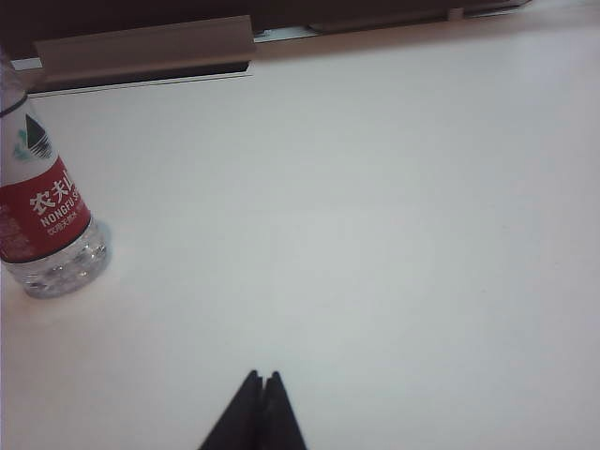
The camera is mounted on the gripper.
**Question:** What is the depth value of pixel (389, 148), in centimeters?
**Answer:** 39.9 cm.

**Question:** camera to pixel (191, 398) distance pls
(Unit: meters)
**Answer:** 0.224 m.

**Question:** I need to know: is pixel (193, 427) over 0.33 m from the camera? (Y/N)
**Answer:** N.

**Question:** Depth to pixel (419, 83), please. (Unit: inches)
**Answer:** 19.9 in.

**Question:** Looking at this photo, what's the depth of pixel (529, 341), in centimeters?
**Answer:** 22.5 cm.

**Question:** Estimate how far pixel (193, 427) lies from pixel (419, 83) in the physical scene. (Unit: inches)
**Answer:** 17.3 in.

